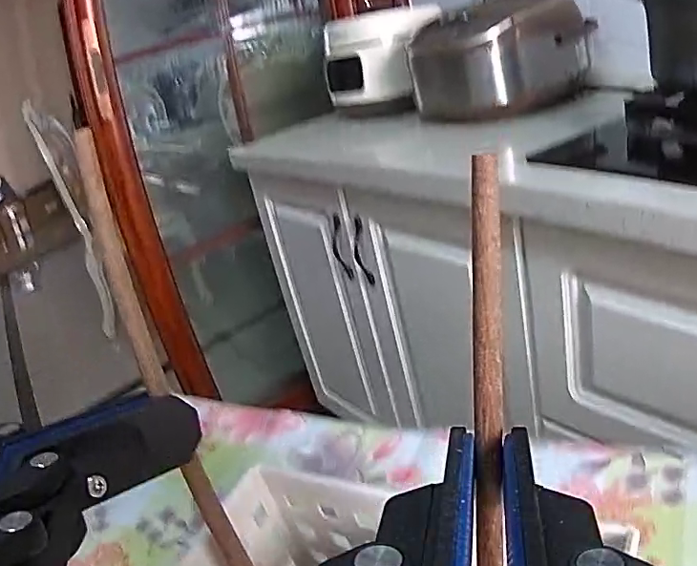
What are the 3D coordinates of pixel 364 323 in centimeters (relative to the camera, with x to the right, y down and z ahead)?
(3.0, 7.7, 114.6)

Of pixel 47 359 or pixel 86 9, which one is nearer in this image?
pixel 86 9

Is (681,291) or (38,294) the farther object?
(38,294)

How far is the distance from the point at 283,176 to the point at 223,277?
18.90 inches

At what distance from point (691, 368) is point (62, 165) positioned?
253.2cm

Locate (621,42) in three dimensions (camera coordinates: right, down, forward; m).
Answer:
(0.526, -0.499, 1.030)

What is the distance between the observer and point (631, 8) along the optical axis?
97.4 cm

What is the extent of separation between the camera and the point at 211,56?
1.368 m

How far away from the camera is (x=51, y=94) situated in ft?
16.484

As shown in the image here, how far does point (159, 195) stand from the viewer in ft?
4.542

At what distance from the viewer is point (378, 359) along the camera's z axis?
1.168 meters

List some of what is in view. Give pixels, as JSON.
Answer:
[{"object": "basket", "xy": [292, 505]}]

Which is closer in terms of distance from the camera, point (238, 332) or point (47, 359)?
point (238, 332)

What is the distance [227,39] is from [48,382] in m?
1.770

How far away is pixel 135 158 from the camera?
4.173 ft

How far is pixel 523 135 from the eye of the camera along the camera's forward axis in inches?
32.97

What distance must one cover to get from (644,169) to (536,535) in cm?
62.7

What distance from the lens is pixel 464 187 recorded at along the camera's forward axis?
2.353ft
